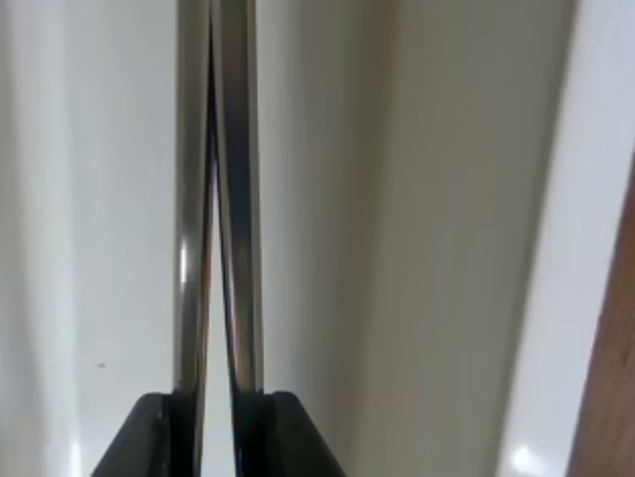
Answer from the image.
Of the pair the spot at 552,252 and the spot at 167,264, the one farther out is the spot at 552,252.
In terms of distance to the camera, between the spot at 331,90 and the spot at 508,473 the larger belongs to the spot at 508,473.
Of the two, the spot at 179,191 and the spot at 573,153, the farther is the spot at 573,153.
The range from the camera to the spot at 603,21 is 168 mm.
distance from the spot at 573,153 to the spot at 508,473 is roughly 96 mm
